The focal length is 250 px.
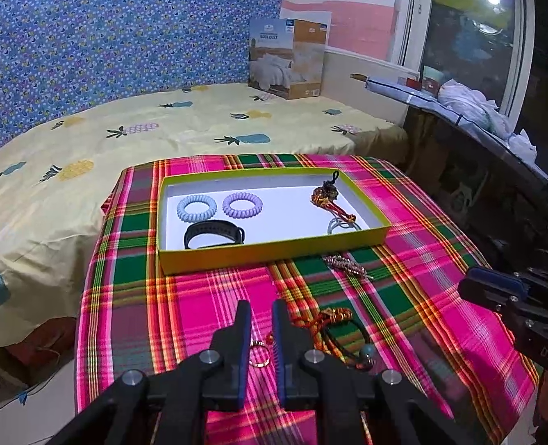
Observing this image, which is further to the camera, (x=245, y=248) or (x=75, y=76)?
(x=75, y=76)

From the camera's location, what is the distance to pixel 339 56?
129.0 cm

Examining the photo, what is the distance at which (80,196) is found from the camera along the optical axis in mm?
423

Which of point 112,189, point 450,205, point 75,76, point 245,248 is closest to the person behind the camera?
point 245,248

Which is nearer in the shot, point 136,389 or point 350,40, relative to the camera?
point 136,389

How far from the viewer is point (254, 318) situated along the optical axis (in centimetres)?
21.2

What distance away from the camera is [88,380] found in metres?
0.132

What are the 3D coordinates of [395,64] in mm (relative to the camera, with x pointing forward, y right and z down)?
(1092, 689, -894)

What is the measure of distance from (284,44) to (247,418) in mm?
1553

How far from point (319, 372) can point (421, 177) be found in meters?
1.303

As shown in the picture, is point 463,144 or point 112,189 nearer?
point 112,189

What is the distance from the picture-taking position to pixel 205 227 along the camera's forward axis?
0.927 feet

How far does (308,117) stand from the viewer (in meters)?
1.075

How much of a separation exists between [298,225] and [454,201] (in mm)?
1316

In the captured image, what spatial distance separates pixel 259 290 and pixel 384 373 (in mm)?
183

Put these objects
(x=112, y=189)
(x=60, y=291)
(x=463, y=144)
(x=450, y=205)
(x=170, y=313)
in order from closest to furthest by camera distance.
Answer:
(x=170, y=313) → (x=60, y=291) → (x=112, y=189) → (x=463, y=144) → (x=450, y=205)

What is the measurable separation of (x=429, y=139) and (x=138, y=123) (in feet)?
3.932

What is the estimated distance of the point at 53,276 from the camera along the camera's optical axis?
33.2 centimetres

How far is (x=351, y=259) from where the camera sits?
290mm

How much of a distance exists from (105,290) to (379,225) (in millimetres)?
340

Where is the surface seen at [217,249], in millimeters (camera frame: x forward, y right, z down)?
(232, -53, 25)

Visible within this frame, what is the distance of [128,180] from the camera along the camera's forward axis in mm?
364

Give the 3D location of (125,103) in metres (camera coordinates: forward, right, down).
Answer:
(0.999, -0.728, -0.617)
